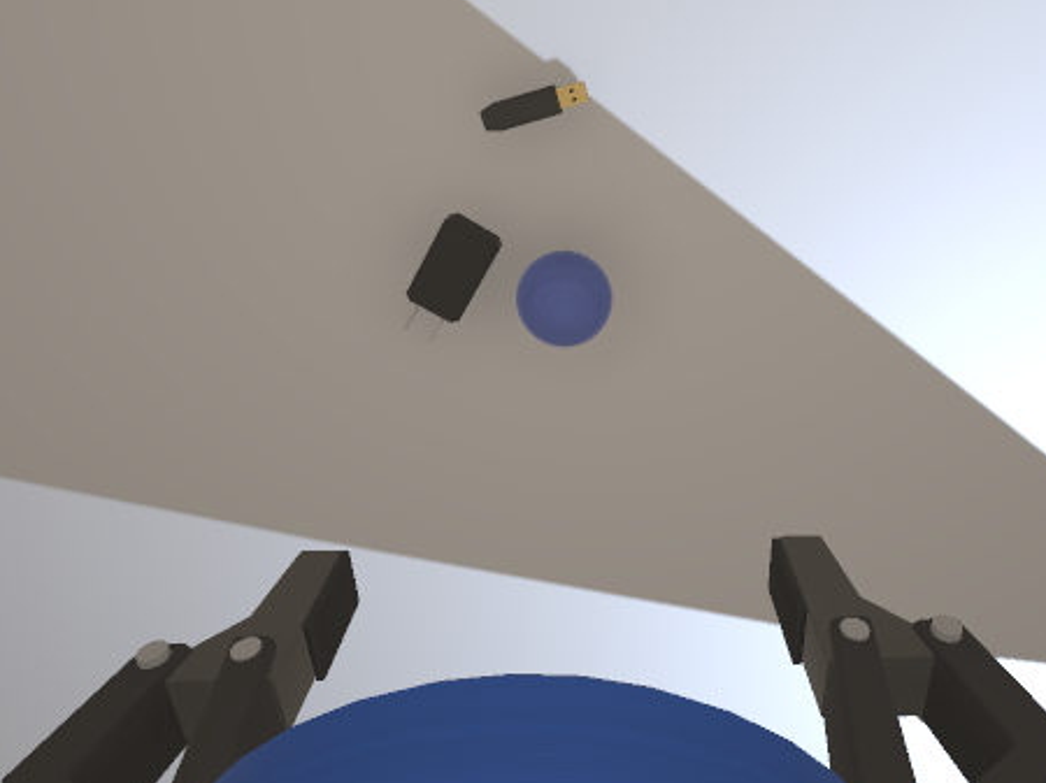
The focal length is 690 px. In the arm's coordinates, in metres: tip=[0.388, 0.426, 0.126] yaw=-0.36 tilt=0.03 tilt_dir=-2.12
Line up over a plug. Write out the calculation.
Plug: at (452, 270)
Going straight down, the gripper lands at: (581, 305)
Gap right in the picture ≈ -0.058 m
Gap up in the picture ≈ 0.009 m
Picture right, in the arm's axes = (cos(yaw), sin(yaw)) = (cos(-0.36), sin(-0.36)) = (0.936, -0.352)
Picture up, in the arm's axes = (-sin(yaw), cos(yaw)) = (0.352, 0.936)
Move = gap right · picture right + gap up · picture up = -0.058 · (0.936, -0.352) + 0.009 · (0.352, 0.936) = (-0.051, 0.029) m
New position = tip + move = (0.388, 0.426) + (-0.051, 0.029) = (0.337, 0.455) m
Length of the move = √((-0.051)² + 0.029²) = 0.059 m
Lined up before moving (within 0.02 m)? 0.059 ≥ 0.02, so no
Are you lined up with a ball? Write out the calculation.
Ball: at (563, 298)
Going straight down, the gripper lands at: (581, 305)
Gap right in the picture ≈ -0.008 m
Gap up in the picture ≈ 0.004 m
Picture right, in the arm's axes = (cos(yaw), sin(yaw)) = (cos(-0.36), sin(-0.36)) = (0.936, -0.352)
Picture up, in the arm's axes = (-sin(yaw), cos(yaw)) = (0.352, 0.936)
Move = gap right · picture right + gap up · picture up = -0.008 · (0.936, -0.352) + 0.004 · (0.352, 0.936) = (-0.006, 0.007) m
New position = tip + move = (0.388, 0.426) + (-0.006, 0.007) = (0.382, 0.433) m
Length of the move = √((-0.006)² + 0.007²) = 0.009 m
Lined up (within 0.02 m)? 0.009 < 0.02, so yes
